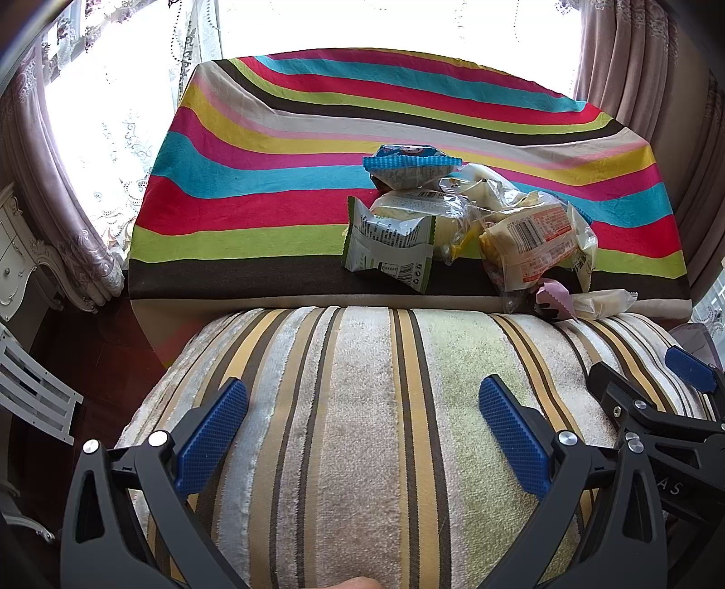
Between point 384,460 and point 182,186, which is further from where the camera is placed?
point 182,186

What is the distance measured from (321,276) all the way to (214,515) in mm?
180

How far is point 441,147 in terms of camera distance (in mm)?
397

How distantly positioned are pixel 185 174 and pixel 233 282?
195 millimetres

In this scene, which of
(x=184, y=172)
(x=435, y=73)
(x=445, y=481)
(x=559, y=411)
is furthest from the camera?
(x=435, y=73)

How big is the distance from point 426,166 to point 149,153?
91.8 centimetres

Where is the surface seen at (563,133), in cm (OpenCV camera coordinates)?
(45.2, -38.0, 41.9)

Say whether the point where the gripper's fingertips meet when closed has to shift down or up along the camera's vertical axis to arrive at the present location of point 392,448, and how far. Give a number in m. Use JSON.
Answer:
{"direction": "down", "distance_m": 0.019}

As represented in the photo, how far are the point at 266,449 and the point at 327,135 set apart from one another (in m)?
0.44

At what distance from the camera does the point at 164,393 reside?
0.376 ft

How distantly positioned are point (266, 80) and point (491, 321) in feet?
1.87

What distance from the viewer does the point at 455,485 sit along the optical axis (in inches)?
3.01

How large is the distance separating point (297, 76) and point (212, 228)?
1.447 feet

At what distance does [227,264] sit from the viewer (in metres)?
0.22

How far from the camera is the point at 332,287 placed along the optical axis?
0.686 feet

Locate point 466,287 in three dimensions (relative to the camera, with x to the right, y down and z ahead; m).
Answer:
(0.083, -0.011, 0.213)

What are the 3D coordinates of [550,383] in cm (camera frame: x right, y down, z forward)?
(9.5, 4.2, 11.4)

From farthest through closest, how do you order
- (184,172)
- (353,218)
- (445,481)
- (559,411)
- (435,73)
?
(435,73) > (184,172) > (353,218) > (559,411) > (445,481)

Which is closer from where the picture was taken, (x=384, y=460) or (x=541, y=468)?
(x=541, y=468)

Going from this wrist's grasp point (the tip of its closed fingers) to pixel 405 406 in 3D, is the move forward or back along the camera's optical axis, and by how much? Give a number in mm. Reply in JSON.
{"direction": "back", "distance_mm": 24}

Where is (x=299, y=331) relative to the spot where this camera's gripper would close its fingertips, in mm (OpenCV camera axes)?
(-35, -18, 21)

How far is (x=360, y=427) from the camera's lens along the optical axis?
9.8 cm

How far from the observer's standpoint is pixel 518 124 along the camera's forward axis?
462 millimetres

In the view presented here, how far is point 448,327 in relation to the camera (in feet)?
0.50

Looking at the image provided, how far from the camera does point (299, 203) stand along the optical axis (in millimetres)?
278

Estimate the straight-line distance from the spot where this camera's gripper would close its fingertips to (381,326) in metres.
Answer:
0.03
